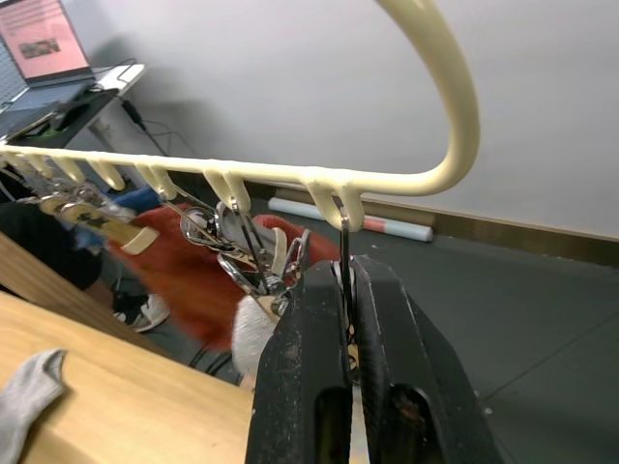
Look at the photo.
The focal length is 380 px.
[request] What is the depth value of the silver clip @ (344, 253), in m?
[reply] About 0.097 meters.
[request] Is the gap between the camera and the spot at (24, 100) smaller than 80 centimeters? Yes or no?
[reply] No.
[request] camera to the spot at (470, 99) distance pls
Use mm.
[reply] About 78 millimeters.
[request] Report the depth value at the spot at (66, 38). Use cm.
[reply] About 105.4 centimeters.
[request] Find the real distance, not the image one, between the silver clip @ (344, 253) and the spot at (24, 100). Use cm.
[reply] About 144.5 centimeters.
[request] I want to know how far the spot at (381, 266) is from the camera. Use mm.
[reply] About 89 millimeters.
